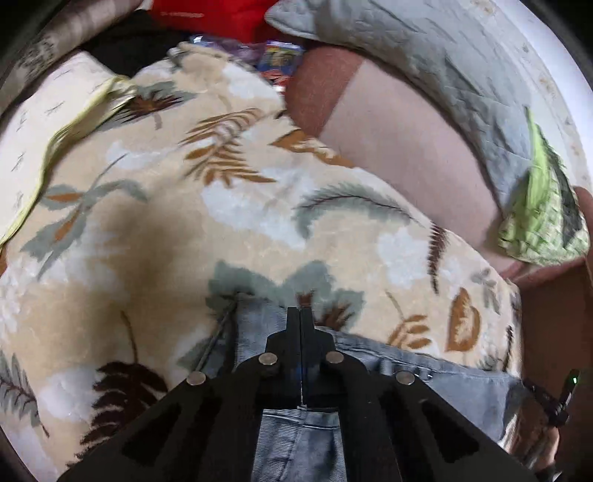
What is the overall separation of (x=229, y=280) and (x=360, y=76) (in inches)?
13.84

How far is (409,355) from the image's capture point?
0.675 feet

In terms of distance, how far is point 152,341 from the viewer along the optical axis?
0.129 metres

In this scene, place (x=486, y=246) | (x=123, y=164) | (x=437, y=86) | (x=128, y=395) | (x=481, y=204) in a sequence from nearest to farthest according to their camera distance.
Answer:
(x=128, y=395) < (x=123, y=164) < (x=437, y=86) < (x=481, y=204) < (x=486, y=246)

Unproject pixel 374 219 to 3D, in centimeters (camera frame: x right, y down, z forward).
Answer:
(10.6, -4.6, 28.7)

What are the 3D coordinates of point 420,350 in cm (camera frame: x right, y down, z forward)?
(15.2, 11.6, 22.8)

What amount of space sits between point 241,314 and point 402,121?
368 mm

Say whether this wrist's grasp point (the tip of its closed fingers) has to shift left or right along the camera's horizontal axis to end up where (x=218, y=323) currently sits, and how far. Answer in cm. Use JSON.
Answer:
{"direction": "left", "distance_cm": 5.7}

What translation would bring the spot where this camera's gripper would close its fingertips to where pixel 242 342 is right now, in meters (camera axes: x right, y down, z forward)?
(-0.037, 0.027, 0.018)

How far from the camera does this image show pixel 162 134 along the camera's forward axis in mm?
203

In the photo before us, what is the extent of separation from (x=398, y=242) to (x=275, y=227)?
0.178m

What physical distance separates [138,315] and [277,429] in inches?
4.91

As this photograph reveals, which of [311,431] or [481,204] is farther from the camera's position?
[481,204]

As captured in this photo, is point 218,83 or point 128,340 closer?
point 128,340

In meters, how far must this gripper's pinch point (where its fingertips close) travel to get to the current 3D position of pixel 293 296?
0.063

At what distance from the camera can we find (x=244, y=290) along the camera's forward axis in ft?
0.586

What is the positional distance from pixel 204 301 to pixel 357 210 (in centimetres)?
21.0

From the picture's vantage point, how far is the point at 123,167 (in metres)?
0.169

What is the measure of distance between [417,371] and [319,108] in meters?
0.395

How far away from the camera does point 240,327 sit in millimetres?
155

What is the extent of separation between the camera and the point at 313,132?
34.5cm

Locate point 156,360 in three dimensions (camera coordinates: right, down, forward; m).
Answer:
(-0.098, 0.075, 0.126)

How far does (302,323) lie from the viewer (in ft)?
0.350

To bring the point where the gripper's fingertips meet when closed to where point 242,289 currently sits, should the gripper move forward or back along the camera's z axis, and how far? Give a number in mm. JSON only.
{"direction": "forward", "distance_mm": 48}

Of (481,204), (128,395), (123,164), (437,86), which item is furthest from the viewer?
(481,204)

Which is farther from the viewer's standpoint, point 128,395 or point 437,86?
point 437,86

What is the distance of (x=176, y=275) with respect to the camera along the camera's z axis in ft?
0.518
